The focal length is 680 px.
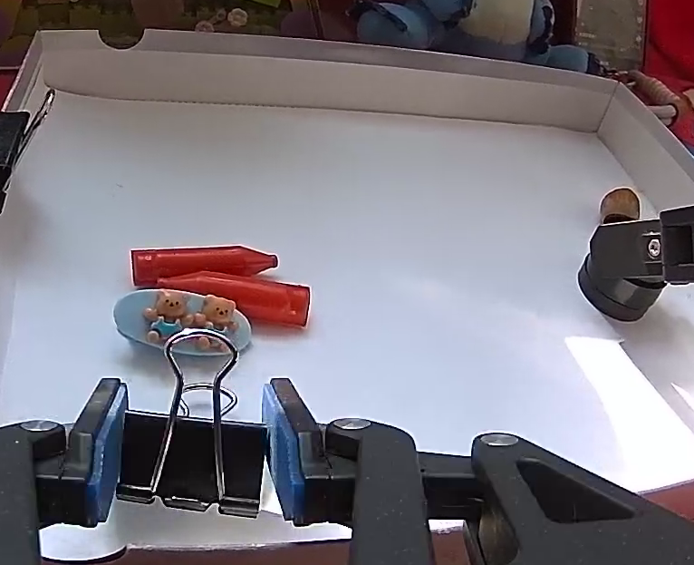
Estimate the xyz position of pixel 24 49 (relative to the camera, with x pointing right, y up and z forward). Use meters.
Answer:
(-0.156, 0.115, 0.292)

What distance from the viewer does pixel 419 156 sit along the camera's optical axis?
29.5 cm

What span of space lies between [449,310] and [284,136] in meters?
0.108

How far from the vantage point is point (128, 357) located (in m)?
0.182

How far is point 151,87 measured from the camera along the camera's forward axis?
0.280 meters

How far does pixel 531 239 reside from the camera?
0.270 metres

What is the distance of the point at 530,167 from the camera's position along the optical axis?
0.310 m

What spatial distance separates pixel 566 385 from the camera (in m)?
0.217

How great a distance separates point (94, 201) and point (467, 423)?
0.479ft

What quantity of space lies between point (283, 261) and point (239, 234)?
0.019 m

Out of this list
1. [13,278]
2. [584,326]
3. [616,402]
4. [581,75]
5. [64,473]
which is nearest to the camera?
[64,473]

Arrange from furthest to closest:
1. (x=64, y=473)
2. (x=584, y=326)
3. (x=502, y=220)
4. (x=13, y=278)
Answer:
(x=502, y=220) → (x=584, y=326) → (x=13, y=278) → (x=64, y=473)

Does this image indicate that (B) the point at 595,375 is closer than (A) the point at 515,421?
No

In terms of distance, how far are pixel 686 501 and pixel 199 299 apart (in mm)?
152

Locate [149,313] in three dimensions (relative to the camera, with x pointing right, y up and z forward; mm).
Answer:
(-53, -9, 179)

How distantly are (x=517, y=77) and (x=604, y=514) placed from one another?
0.277 m

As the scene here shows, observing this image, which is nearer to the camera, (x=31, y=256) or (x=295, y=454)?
(x=295, y=454)

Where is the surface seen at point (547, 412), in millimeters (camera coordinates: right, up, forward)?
(65, -41, 207)

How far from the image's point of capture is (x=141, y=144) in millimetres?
256

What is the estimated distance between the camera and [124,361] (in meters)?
0.181

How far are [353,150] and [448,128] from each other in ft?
0.197

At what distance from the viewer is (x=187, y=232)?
0.739ft
